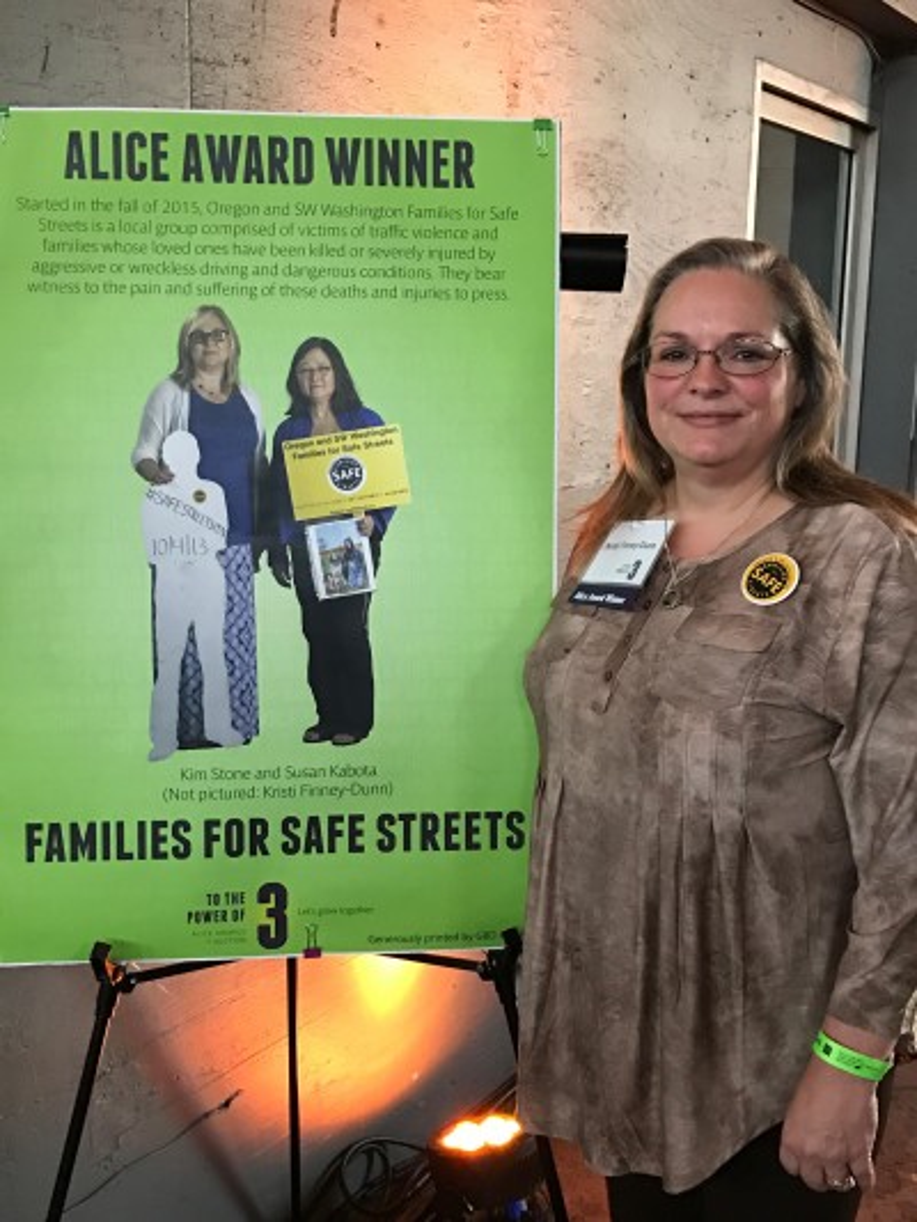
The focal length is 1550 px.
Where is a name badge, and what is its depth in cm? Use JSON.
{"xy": [622, 565], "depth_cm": 142.9}
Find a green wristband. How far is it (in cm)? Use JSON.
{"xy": [849, 1058], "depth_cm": 127.3}
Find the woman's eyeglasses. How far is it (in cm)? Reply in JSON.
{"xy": [725, 358], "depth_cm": 134.9}
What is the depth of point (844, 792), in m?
1.27
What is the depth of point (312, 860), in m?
1.53
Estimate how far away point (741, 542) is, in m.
1.35
